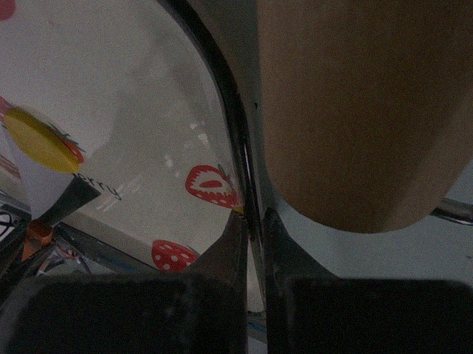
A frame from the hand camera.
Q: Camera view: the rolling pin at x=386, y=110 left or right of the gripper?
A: right
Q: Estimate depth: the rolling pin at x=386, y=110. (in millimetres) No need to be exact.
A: 39 mm
